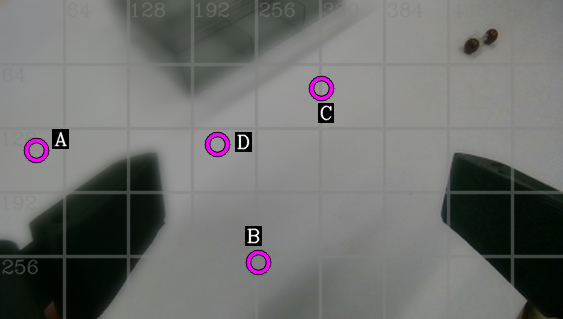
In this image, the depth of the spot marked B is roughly 6.3 inches.
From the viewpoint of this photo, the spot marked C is 8.9 inches away.
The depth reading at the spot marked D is 8.0 inches.
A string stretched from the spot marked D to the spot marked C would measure 3.6 inches.
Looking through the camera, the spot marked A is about 8.1 inches away.
